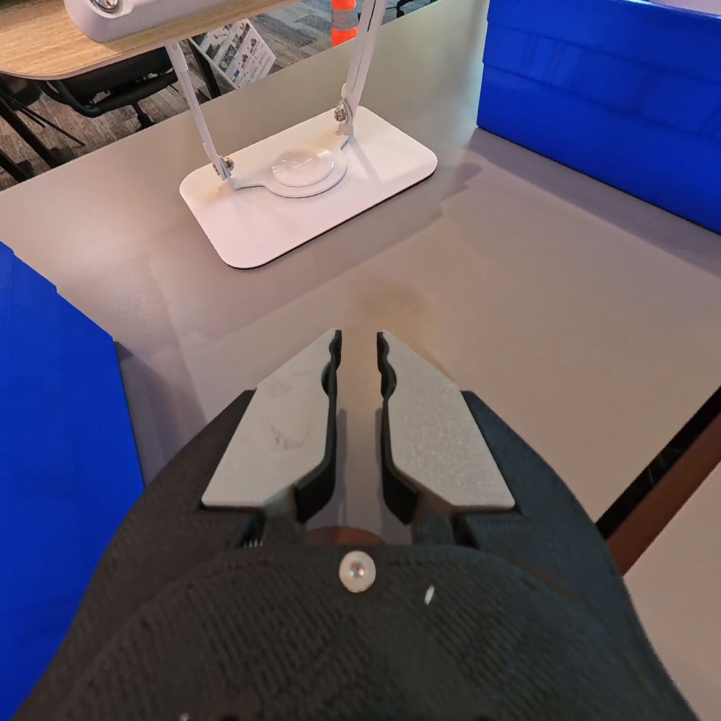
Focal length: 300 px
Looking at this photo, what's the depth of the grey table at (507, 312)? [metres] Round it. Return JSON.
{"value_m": 0.21}
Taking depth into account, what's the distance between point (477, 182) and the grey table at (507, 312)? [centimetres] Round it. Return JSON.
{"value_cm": 14}
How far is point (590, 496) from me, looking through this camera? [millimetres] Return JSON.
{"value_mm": 157}
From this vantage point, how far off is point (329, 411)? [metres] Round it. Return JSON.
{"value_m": 0.09}
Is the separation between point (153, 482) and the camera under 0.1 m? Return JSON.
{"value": true}
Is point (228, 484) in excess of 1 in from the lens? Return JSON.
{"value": true}
